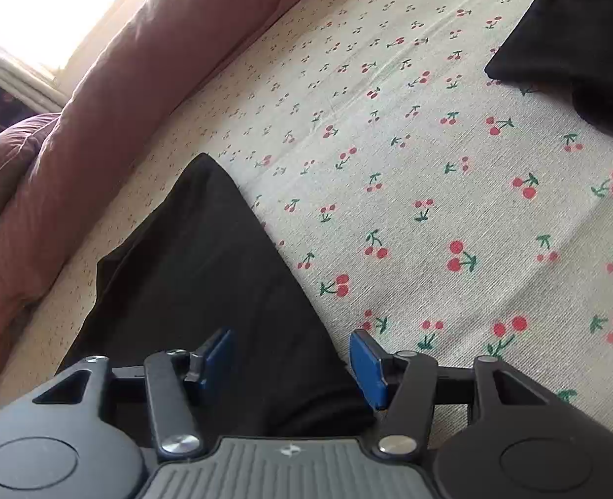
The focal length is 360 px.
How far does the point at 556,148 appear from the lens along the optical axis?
0.487ft

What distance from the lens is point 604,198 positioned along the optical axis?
0.120 metres

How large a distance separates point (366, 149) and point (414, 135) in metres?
0.036

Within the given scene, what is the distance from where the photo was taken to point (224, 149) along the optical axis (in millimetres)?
417

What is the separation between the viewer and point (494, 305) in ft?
0.445

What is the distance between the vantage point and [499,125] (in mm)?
178

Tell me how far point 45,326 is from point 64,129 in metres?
0.390

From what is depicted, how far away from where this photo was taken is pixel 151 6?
56.5 centimetres

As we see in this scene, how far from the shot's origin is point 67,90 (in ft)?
6.709

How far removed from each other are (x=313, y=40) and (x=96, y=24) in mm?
2255

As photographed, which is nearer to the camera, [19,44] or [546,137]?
[546,137]

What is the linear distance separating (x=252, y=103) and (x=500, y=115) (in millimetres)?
331

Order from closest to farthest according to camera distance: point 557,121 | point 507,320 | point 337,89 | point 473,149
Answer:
point 507,320 → point 557,121 → point 473,149 → point 337,89

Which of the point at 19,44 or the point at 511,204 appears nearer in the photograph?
the point at 511,204

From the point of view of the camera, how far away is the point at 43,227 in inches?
24.06

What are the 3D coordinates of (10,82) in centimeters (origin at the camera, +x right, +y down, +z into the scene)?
(-194.1, -112.7, 172.0)

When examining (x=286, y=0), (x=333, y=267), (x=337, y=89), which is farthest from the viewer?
(x=286, y=0)

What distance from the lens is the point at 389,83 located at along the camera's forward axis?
0.278 m

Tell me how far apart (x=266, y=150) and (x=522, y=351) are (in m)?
0.291

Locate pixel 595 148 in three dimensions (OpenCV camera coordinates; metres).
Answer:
(0.135, -0.048, 0.133)

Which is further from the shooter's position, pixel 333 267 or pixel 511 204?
pixel 333 267

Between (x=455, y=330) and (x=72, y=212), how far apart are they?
0.709m

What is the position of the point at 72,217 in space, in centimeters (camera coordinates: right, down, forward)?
(-45.6, -6.4, 62.9)
